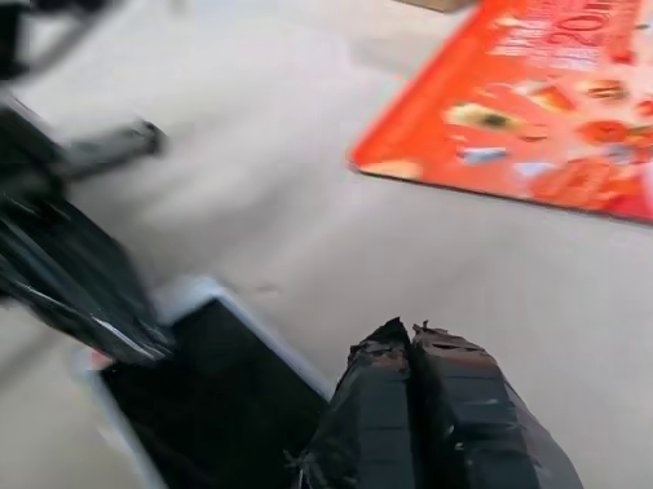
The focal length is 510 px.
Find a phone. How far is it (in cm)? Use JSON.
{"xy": [198, 440], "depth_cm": 15.9}
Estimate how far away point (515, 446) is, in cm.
6.1
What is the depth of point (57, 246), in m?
0.15
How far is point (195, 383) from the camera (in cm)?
17.3
